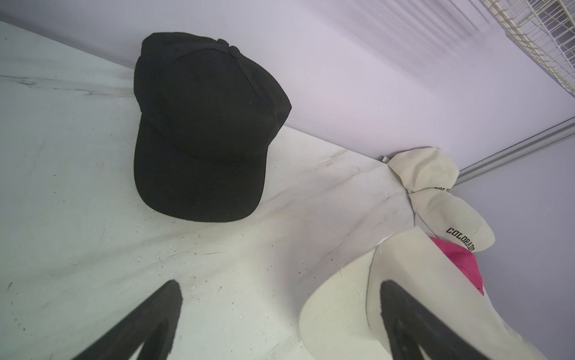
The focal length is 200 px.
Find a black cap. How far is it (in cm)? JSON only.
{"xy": [216, 106], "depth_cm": 24.3}
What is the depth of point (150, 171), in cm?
25.2
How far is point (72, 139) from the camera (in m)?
0.259
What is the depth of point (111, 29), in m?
0.326
